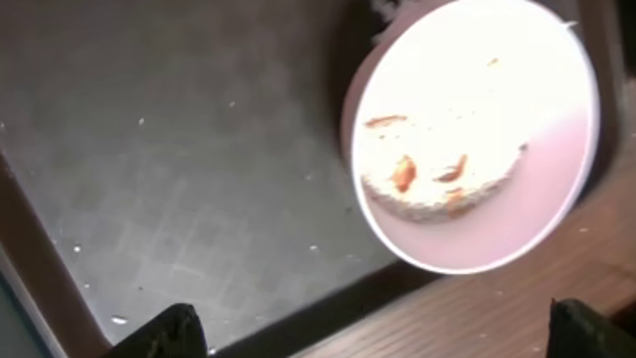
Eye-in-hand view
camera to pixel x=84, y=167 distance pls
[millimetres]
229 mm

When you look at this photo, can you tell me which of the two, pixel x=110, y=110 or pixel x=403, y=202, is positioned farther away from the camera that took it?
pixel x=403, y=202

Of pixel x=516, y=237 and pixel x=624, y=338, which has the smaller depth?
pixel x=624, y=338

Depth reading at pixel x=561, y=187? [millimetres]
254 mm

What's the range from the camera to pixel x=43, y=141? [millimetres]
222 mm

